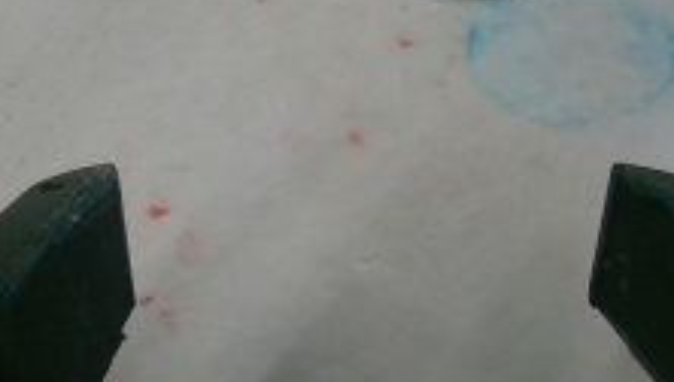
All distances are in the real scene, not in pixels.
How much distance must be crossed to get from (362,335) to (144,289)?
0.047 metres

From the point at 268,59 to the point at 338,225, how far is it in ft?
0.168

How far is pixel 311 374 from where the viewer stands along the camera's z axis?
11.8 centimetres

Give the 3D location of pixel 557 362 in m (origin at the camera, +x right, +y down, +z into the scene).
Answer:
(0.038, 0.030, 0.112)

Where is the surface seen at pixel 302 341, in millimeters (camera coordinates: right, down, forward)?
(-7, 28, 122)

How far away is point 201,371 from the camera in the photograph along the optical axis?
122 millimetres

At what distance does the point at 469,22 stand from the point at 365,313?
0.076m

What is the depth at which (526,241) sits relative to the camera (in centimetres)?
12.6

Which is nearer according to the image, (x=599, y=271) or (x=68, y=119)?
(x=599, y=271)

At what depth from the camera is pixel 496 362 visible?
0.375ft

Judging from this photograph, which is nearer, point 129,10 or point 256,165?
point 256,165

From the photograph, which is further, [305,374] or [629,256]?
[305,374]

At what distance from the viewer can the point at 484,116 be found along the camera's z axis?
143mm

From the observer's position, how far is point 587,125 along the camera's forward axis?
138 millimetres

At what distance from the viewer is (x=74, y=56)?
17.5 cm

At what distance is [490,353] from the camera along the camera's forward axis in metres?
0.115

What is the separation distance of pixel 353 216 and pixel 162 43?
0.074m
